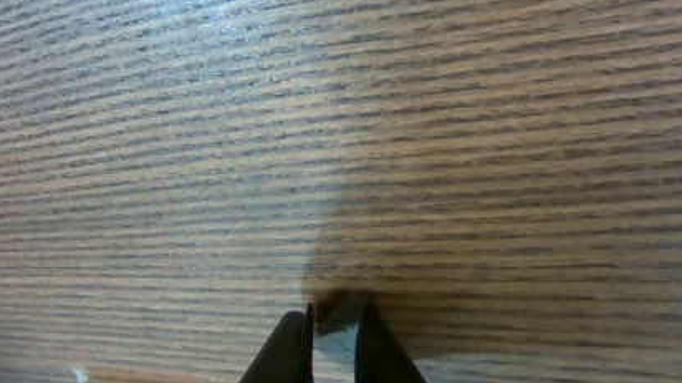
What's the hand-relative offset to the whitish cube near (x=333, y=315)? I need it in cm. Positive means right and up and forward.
(+0.0, +0.1, +0.4)
